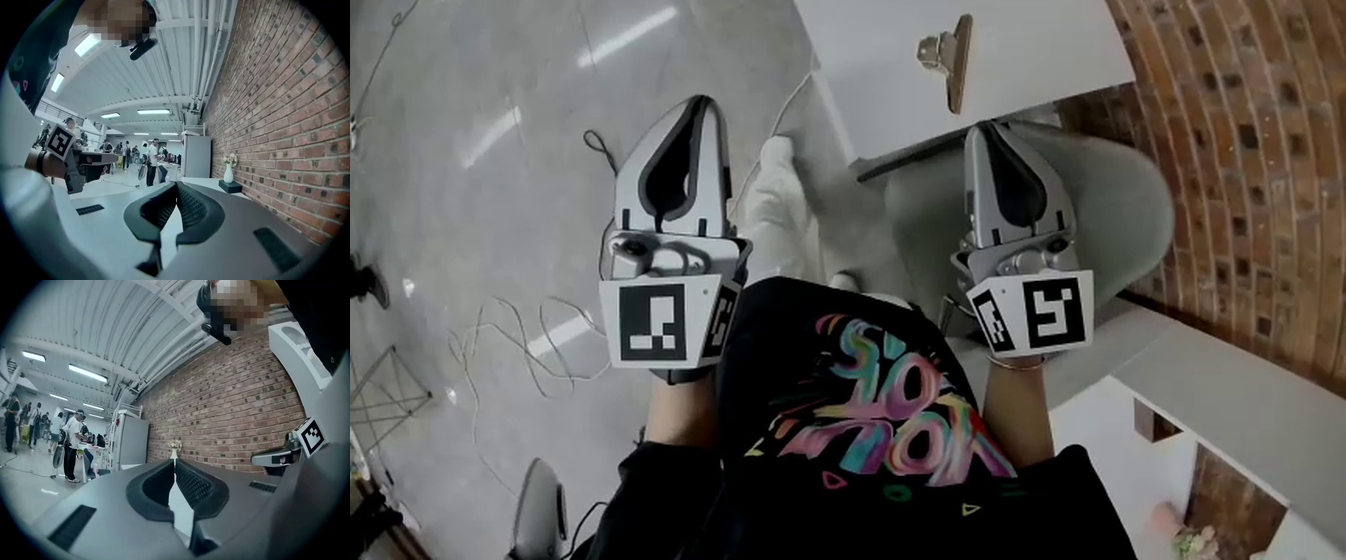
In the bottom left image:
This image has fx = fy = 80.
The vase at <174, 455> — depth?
around 0.99 meters

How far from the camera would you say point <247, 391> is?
around 0.63 meters

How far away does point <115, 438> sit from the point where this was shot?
around 1.38 meters

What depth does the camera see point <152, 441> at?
around 1.59 meters

